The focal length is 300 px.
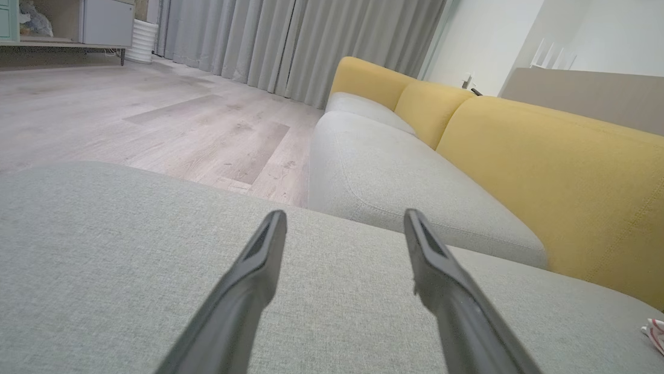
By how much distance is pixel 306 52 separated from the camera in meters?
3.429

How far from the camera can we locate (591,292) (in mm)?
467

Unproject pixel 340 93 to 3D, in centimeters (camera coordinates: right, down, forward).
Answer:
(7.7, -81.6, 261.0)

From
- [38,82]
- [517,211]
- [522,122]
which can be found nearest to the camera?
[517,211]

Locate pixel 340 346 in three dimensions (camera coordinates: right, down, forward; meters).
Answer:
(0.006, 0.119, 0.216)

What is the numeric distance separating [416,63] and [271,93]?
1.746m

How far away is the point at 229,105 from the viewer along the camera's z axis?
7.805ft

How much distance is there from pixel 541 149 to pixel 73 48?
3265 millimetres

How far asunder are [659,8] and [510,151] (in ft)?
3.461

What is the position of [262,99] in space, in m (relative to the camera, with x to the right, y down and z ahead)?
(-0.687, -0.867, 2.987)

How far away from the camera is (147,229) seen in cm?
28.1

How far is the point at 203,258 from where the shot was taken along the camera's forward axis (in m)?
0.263

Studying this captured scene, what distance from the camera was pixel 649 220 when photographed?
0.582 meters

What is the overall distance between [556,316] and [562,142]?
0.714 m

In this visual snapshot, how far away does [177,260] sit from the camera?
252mm

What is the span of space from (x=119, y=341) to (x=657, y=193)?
0.918 metres

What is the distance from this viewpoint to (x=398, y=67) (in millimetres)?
3514

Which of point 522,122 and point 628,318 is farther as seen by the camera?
point 522,122

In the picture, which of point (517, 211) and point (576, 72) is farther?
point (576, 72)

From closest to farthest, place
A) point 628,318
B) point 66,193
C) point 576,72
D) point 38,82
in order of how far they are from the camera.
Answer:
point 66,193
point 628,318
point 576,72
point 38,82

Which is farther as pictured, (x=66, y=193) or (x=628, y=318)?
(x=628, y=318)

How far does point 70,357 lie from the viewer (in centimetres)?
16.2

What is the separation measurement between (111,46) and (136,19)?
612mm
